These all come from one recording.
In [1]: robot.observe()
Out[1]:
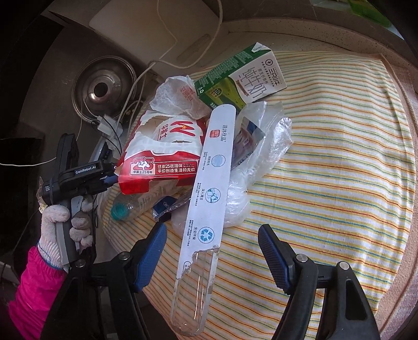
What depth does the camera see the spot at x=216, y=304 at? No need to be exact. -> 0.13m.
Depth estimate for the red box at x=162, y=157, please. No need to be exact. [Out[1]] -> 0.14m.
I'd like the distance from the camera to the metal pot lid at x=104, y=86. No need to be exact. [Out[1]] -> 0.45m.
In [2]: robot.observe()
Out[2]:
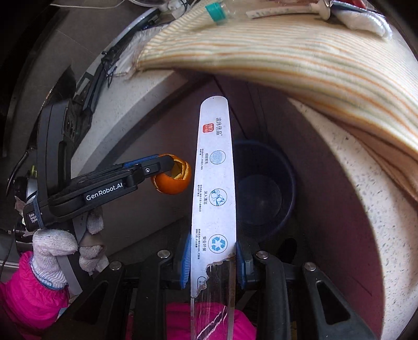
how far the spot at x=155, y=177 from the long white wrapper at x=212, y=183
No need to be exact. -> 0.09m.
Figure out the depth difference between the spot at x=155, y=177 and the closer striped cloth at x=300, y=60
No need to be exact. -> 0.09m.
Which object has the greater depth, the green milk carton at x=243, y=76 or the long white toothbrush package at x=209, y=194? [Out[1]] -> The green milk carton.
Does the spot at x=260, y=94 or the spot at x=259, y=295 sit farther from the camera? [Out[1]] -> The spot at x=260, y=94.
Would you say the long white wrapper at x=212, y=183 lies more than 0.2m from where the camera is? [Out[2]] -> Nope.
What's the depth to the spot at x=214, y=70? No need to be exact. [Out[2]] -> 0.14m.
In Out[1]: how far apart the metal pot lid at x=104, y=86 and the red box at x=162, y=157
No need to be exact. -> 0.59m.
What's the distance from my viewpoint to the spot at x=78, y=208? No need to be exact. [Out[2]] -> 0.09m.
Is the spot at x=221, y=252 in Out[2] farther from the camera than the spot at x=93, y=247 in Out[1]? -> Nope.
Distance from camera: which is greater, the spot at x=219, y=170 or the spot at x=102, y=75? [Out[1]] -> The spot at x=102, y=75.
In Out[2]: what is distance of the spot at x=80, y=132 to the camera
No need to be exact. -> 0.26m.
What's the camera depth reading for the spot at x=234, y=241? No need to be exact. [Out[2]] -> 0.10m.
